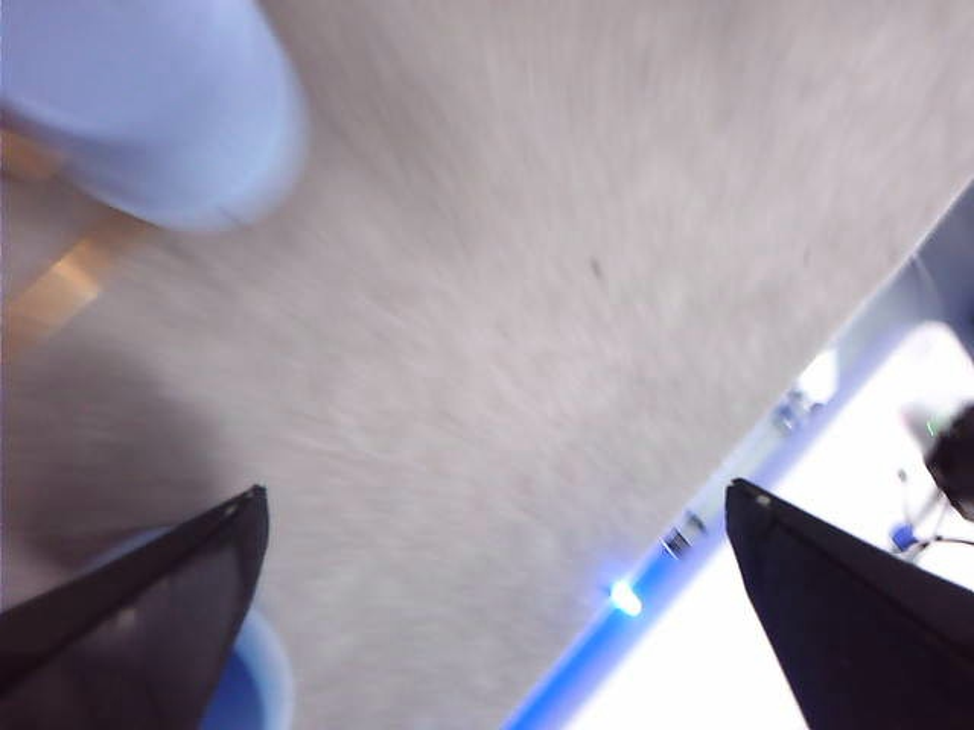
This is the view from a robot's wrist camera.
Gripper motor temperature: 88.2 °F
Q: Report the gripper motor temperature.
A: 88.2 °F
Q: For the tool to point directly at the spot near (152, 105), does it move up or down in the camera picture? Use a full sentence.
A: For the jaws to point directly at the spot near (152, 105), the camera frame direction is up.
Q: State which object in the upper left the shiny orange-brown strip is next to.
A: The strip is next to the light blue, rounded object that looks like a cup.
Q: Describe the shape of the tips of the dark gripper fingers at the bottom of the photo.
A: tapered, narrowing to a point
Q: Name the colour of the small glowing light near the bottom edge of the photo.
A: blue
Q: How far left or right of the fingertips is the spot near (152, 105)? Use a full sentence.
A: The sideways correction needed to align the end effector with the spot near (152, 105) is 0.071 m left.
